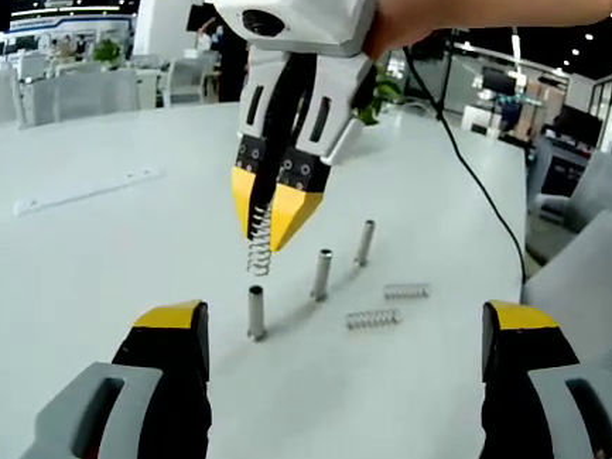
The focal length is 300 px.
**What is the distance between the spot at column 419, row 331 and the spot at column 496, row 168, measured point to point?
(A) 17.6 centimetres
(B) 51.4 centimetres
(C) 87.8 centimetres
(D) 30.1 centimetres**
C

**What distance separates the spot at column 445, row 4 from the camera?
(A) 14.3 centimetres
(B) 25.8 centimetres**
A

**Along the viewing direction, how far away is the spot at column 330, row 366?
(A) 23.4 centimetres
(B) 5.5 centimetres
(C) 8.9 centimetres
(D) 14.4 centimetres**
A

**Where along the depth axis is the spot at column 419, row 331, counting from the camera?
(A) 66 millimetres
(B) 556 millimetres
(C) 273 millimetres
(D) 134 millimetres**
C

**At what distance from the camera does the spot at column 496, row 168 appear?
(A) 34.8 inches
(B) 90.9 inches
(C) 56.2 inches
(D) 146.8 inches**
A

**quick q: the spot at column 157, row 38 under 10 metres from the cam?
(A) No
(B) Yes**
B

